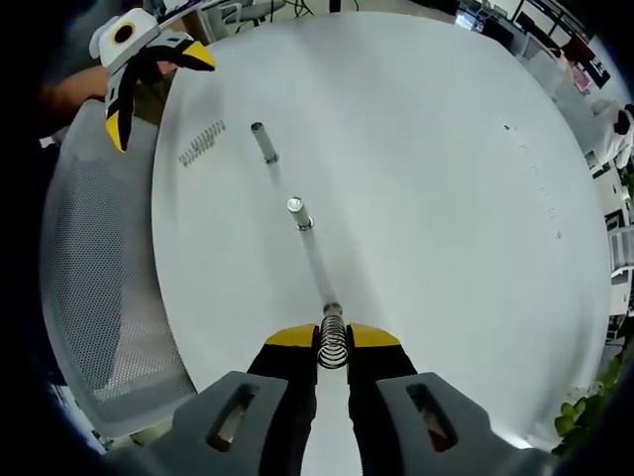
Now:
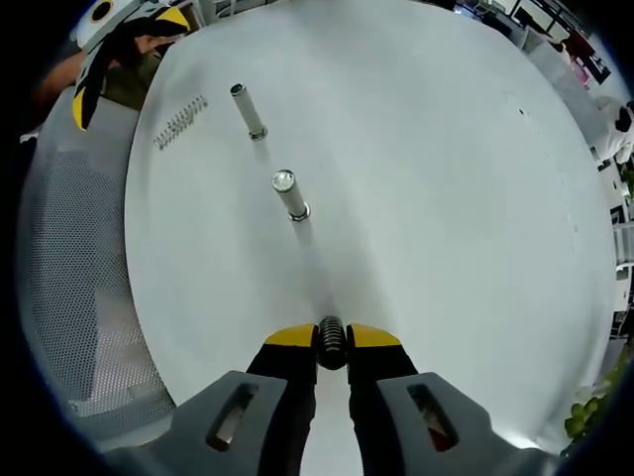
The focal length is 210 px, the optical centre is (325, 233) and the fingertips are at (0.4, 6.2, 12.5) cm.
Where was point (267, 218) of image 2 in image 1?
[278, 231]
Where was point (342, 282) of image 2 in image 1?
[343, 285]
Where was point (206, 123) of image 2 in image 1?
[225, 145]
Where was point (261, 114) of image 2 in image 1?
[273, 142]
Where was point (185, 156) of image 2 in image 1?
[209, 175]
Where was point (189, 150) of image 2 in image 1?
[212, 169]
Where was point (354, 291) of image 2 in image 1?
[354, 293]
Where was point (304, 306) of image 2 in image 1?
[310, 304]
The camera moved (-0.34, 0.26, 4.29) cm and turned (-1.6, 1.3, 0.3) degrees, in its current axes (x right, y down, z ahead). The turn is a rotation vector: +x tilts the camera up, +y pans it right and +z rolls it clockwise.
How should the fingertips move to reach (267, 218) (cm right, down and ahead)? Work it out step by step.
Same point in image 1: (278, 231)
Lens distortion: small
Without the rotation = (278, 231) rotated by (1.6, -1.3, -0.3) degrees = (273, 225)
Disparity in y = 225 - 218 = 7 px, too small to triangulate
Estimated depth ≈ 15.1 cm
Right of the camera = (x - centre x) * depth / focal length = (267 - 325) * 15.1 / 210 = -4.2 cm
Down from the camera = (y - centre y) * depth / focal length = (218 - 233) * 15.1 / 210 = -1.1 cm
From the fingertips = (right, down, depth) - fingertips = (-4.2, -1.1, 15.1) - (0.4, 6.2, 12.5) = (-4.6, -7.3, 2.6) cm
Between the fingers? no
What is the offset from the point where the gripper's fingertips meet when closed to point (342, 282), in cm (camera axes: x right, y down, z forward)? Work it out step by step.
Same point in image 1: (343, 285)
Lens distortion: small
Without the rotation = (343, 285) rotated by (1.6, -1.3, -0.3) degrees = (338, 279)
Disparity in x = 338 - 342 = -4 px, too small to triangulate
Estimated depth ≈ 14.2 cm
Right of the camera = (x - centre x) * depth / focal length = (342 - 325) * 14.2 / 210 = 1.1 cm
Down from the camera = (y - centre y) * depth / focal length = (282 - 233) * 14.2 / 210 = 3.3 cm
From the fingertips = (right, down, depth) - fingertips = (1.1, 3.3, 14.2) - (0.4, 6.2, 12.5) = (0.7, -2.9, 1.7) cm
Between the fingers? no
